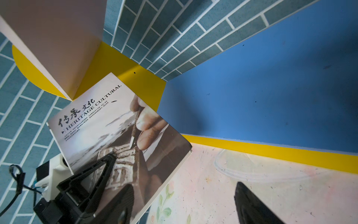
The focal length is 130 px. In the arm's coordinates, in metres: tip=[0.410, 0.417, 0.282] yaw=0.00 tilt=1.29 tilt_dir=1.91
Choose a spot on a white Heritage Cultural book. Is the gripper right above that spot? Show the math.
White Heritage Cultural book: pixel (116, 126)
Going straight down, the gripper lands at: (291, 207)
Gap right in the image ≈ -0.138 m
Gap up in the image ≈ 0.111 m
Image right, in the arm's axes = (cos(yaw), sin(yaw)) = (cos(0.00), sin(0.00)) = (1.000, 0.000)
Image up, in the arm's axes = (-sin(yaw), cos(yaw)) = (0.000, 1.000)
Move = gap right × image right + gap up × image up = -0.138 × (1.000, 0.000) + 0.111 × (0.000, 1.000) = (-0.138, 0.111) m
Goal = tip + move = (0.410, 0.417) + (-0.138, 0.111) = (0.272, 0.528) m
Distance to move = √((-0.138)² + 0.111²) = 0.177 m
Lined up (within 0.02 m)? 0.177 ≥ 0.02, so no
